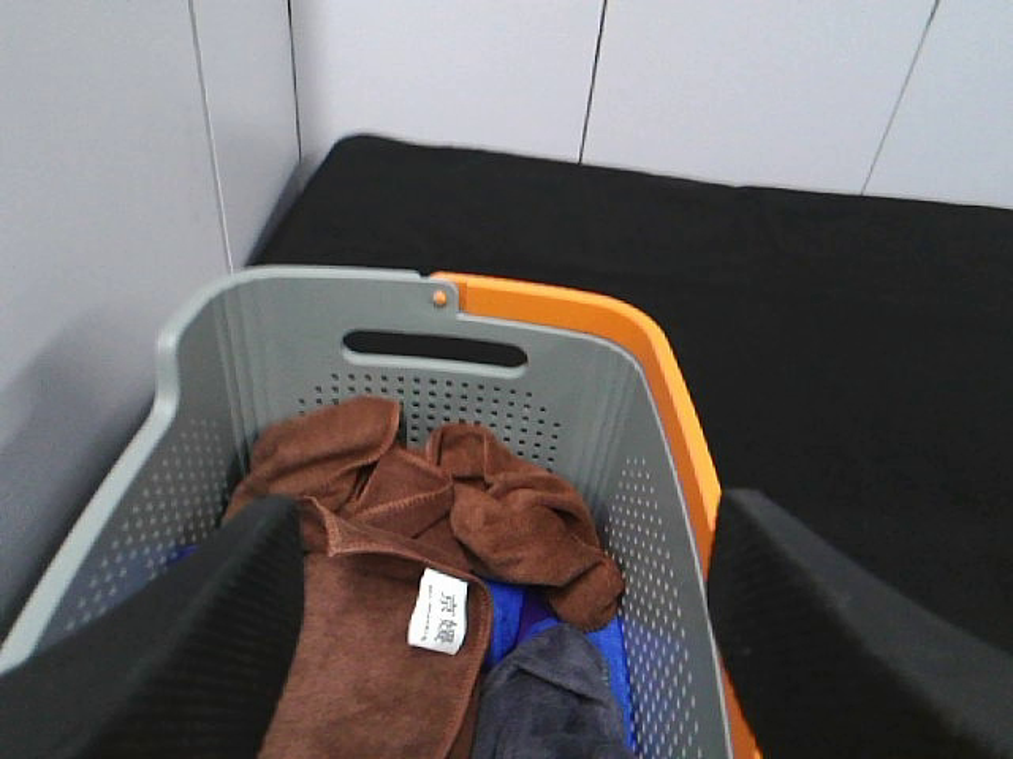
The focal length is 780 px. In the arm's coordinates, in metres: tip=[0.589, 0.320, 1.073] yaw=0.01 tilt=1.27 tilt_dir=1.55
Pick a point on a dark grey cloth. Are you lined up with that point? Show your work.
Dark grey cloth: at (546, 696)
Spot straight below the gripper: below the image
Error right in the image ≈ 0.054 m
Error up in the image ≈ 0.121 m
Image right, in the arm's axes = (cos(yaw), sin(yaw)) = (cos(0.01), sin(0.01)) = (1.000, 0.010)
Image up, in the arm's axes = (-sin(yaw), cos(yaw)) = (-0.010, 1.000)
Move = error right × image right + error up × image up = 0.054 × (1.000, 0.010) + 0.121 × (-0.010, 1.000) = (0.053, 0.122) m
Goal = tip + move = (0.589, 0.320) + (0.053, 0.122) = (0.642, 0.442) m
Length of the move = √(0.053² + 0.122²) = 0.133 m
Lined up (within 0.02 m)? 0.133 ≥ 0.02, so no
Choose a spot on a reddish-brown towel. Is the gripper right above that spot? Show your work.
Reddish-brown towel: at (398, 554)
Spot straight below the gripper: below the image
Error right in the image ≈ -0.024 m
Error up in the image ≈ 0.144 m
Image right, in the arm's axes = (cos(yaw), sin(yaw)) = (cos(0.01), sin(0.01)) = (1.000, 0.010)
Image up, in the arm's axes = (-sin(yaw), cos(yaw)) = (-0.010, 1.000)
Move = error right × image right + error up × image up = -0.024 × (1.000, 0.010) + 0.144 × (-0.010, 1.000) = (-0.025, 0.144) m
Goal = tip + move = (0.589, 0.320) + (-0.025, 0.144) = (0.564, 0.464) m
Length of the move = √((-0.025)² + 0.144²) = 0.146 m
Lined up (within 0.02 m)? 0.146 ≥ 0.02, so no
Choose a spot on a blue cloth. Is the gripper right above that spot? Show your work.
Blue cloth: at (516, 604)
Spot straight below the gripper: below the image
Error right in the image ≈ 0.043 m
Error up in the image ≈ 0.185 m
Image right, in the arm's axes = (cos(yaw), sin(yaw)) = (cos(0.01), sin(0.01)) = (1.000, 0.010)
Image up, in the arm's axes = (-sin(yaw), cos(yaw)) = (-0.010, 1.000)
Move = error right × image right + error up × image up = 0.043 × (1.000, 0.010) + 0.185 × (-0.010, 1.000) = (0.041, 0.185) m
Goal = tip + move = (0.589, 0.320) + (0.041, 0.185) = (0.630, 0.505) m
Length of the move = √(0.041² + 0.185²) = 0.189 m
Lined up (within 0.02 m)? 0.189 ≥ 0.02, so no
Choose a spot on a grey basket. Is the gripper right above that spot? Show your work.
Grey basket: at (618, 429)
Spot straight below the gripper: below the image
Error right in the image ≈ 0.098 m
Error up in the image ≈ 0.265 m
Image right, in the arm's axes = (cos(yaw), sin(yaw)) = (cos(0.01), sin(0.01)) = (1.000, 0.010)
Image up, in the arm's axes = (-sin(yaw), cos(yaw)) = (-0.010, 1.000)
Move = error right × image right + error up × image up = 0.098 × (1.000, 0.010) + 0.265 × (-0.010, 1.000) = (0.095, 0.266) m
Goal = tip + move = (0.589, 0.320) + (0.095, 0.266) = (0.684, 0.586) m
Length of the move = √(0.095² + 0.266²) = 0.282 m
Lined up (within 0.02 m)? 0.282 ≥ 0.02, so no
